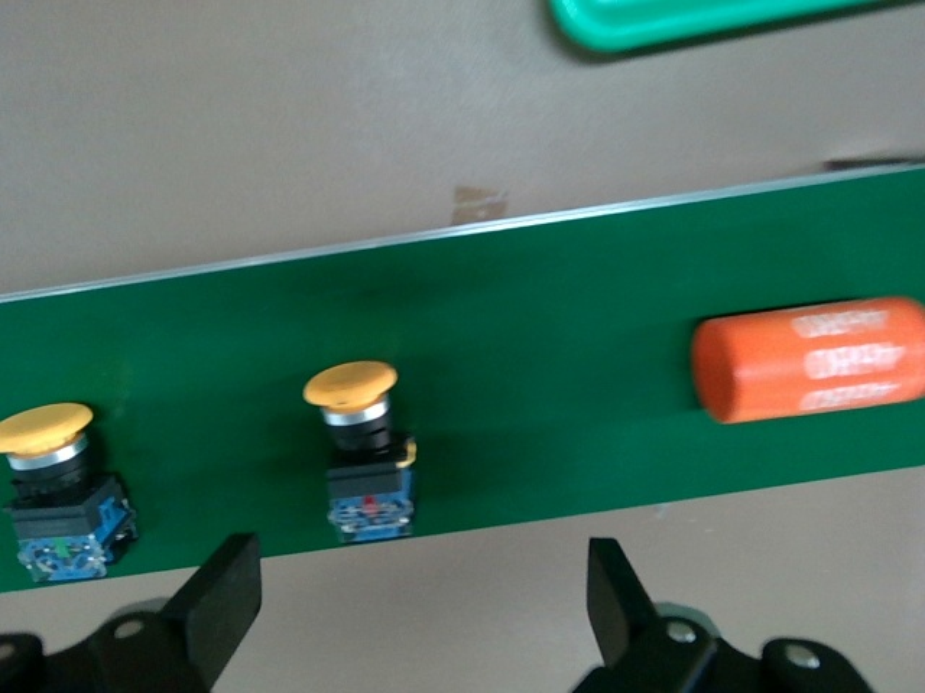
[request] Turning the image 90 degrees clockwise, in which half would the yellow-capped button near (36,432) land, bottom or top?
[reply] Top.
[request] Which half of the picture (right or left) would you mask so that the yellow-capped button near (36,432) stays visible?
[reply] Right.
